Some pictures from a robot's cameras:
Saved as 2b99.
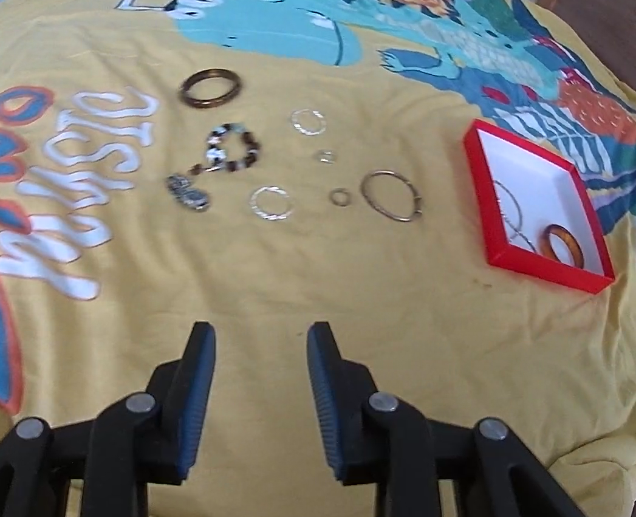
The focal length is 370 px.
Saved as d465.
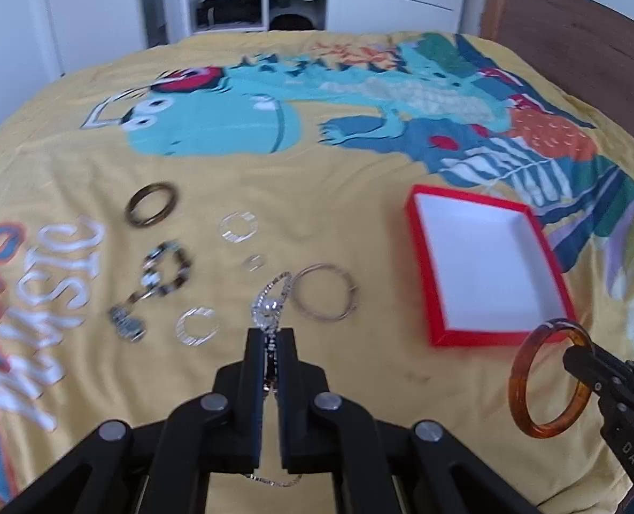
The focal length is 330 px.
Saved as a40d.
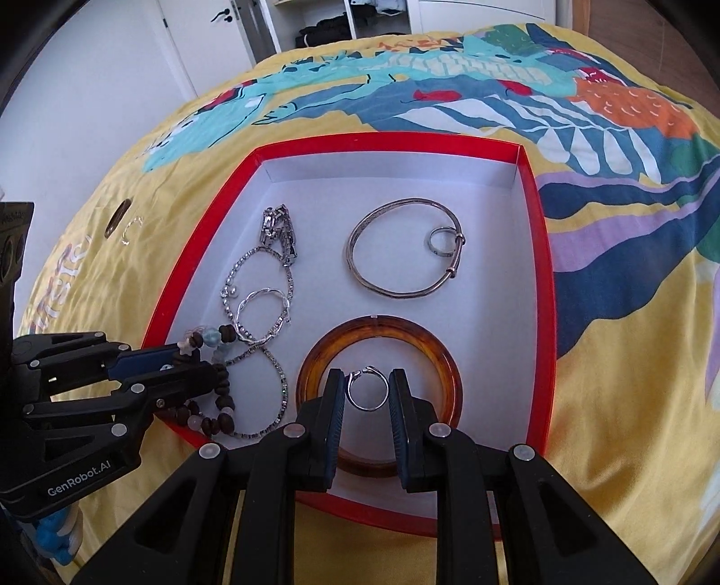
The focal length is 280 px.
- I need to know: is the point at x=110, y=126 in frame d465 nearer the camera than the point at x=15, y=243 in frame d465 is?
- No.
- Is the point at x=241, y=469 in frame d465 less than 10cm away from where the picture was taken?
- Yes.
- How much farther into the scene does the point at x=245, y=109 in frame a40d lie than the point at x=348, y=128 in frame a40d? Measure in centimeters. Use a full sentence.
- Along the optical axis, the point at x=245, y=109 in frame a40d lies beyond the point at x=348, y=128 in frame a40d by 14.6cm.
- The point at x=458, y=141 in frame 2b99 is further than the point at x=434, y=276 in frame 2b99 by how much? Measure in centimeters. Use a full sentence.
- How much farther the point at x=458, y=141 in frame 2b99 is than the point at x=434, y=276 in frame 2b99 from the camera: 13.1cm.
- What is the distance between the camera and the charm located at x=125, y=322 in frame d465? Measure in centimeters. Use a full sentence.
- The charm located at x=125, y=322 in frame d465 has a depth from the camera of 28.6cm.
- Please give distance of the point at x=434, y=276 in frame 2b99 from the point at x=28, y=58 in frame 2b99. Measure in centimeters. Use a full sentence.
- The distance separating the point at x=434, y=276 in frame 2b99 and the point at x=28, y=58 in frame 2b99 is roughly 63.3cm.
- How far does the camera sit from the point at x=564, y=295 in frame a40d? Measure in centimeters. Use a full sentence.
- The point at x=564, y=295 in frame a40d sits 12.3cm from the camera.
